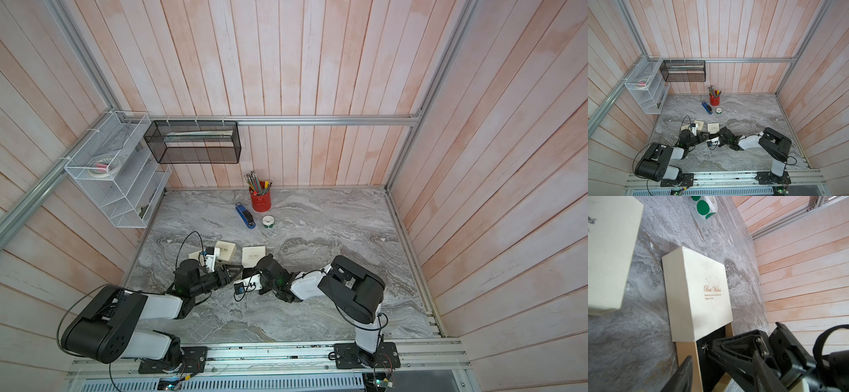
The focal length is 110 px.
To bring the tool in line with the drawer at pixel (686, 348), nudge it left.
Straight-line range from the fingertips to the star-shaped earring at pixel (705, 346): 50 mm.
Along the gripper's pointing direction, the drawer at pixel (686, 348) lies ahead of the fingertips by 16 mm.
